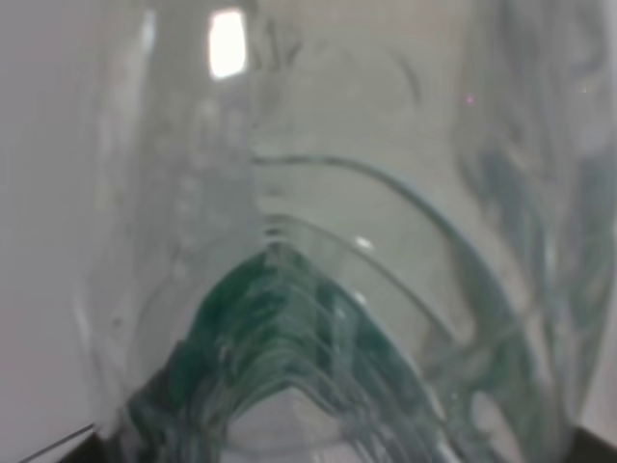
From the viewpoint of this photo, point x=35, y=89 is 31 cm away.
